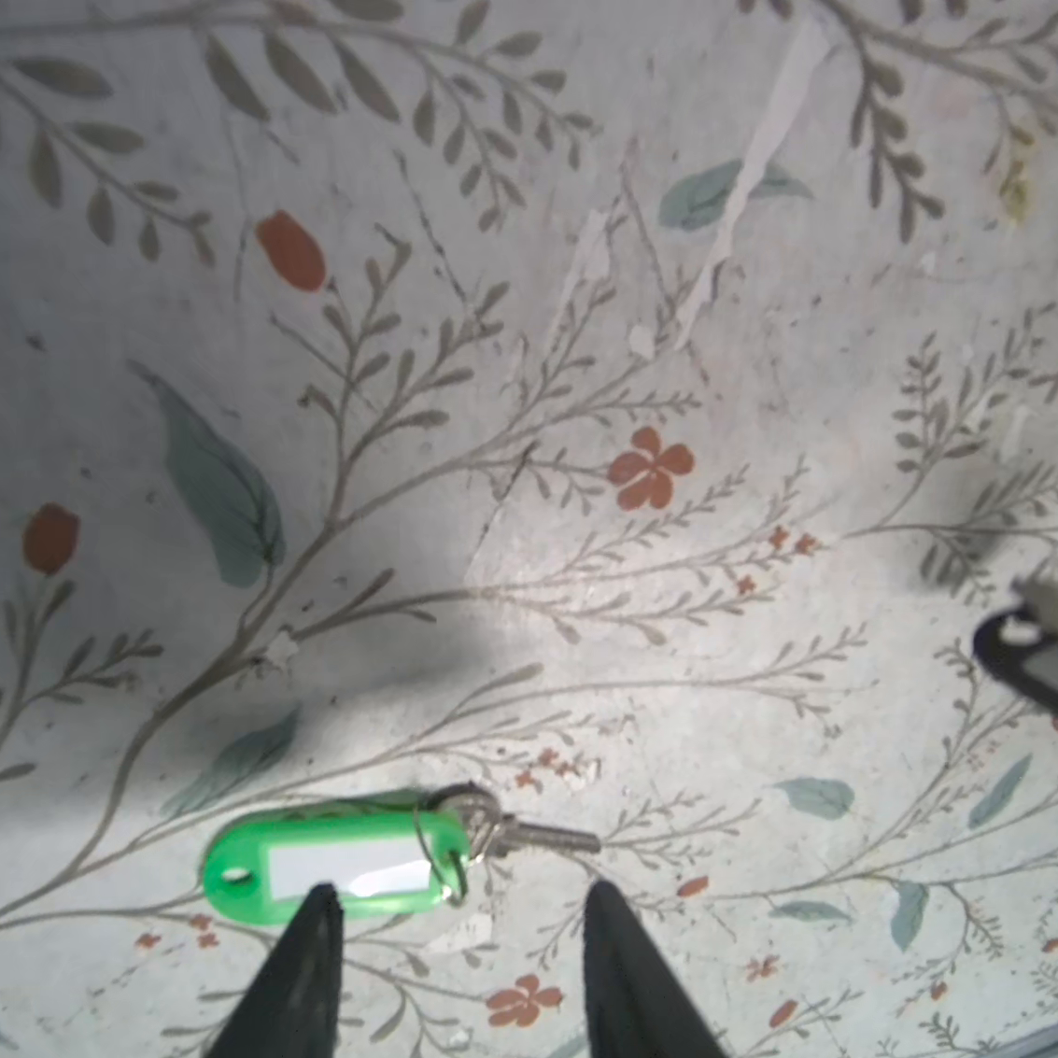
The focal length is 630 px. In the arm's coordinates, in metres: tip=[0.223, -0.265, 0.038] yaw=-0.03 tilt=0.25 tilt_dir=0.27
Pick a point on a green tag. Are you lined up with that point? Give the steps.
Green tag: pixel (361, 846)
Where the gripper would land: (420, 800)
Gap right in the picture ≈ -0.011 m
Gap up in the picture ≈ -0.007 m
Picture right, in the arm's axes = (cos(yaw), sin(yaw)) = (cos(-0.03), sin(-0.03)) = (1.000, -0.030)
Picture up, in the arm's axes = (-sin(yaw), cos(yaw)) = (0.030, 1.000)
Move = gap right * picture right + gap up * picture up = -0.011 * (1.000, -0.030) + (-0.007) * (0.030, 1.000) = (-0.011, -0.007) m
Target = tip + move = (0.223, -0.265) + (-0.011, -0.007) = (0.212, -0.272) m
Distance to move = sqrt((-0.011)^2 + (-0.007)^2) = 0.013 m
Lined up (within 0.02 m)? 0.013 < 0.02, so yes
